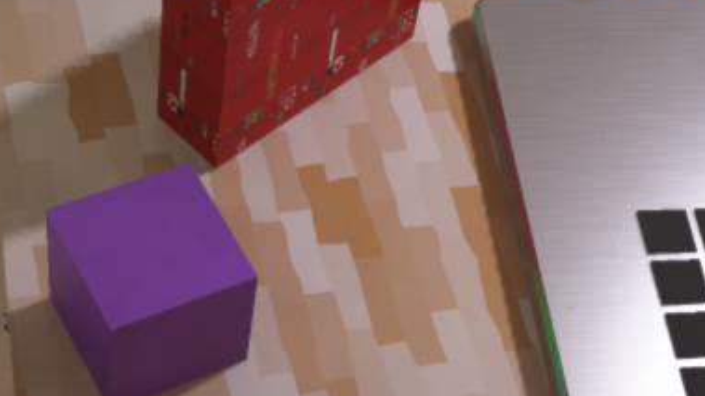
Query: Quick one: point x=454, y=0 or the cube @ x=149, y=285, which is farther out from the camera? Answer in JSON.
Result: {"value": "point x=454, y=0"}
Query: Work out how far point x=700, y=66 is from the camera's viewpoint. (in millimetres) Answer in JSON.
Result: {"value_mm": 584}
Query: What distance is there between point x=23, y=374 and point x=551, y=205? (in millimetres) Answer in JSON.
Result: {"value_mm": 166}
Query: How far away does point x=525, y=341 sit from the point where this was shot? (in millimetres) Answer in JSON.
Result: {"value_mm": 523}
